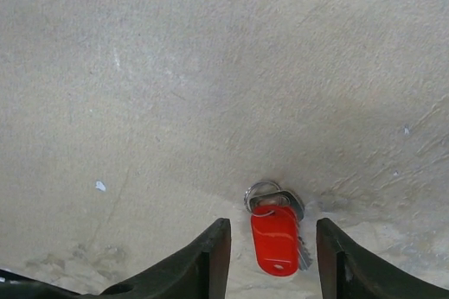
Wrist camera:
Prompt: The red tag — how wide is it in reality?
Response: Roughly 2.2 cm.

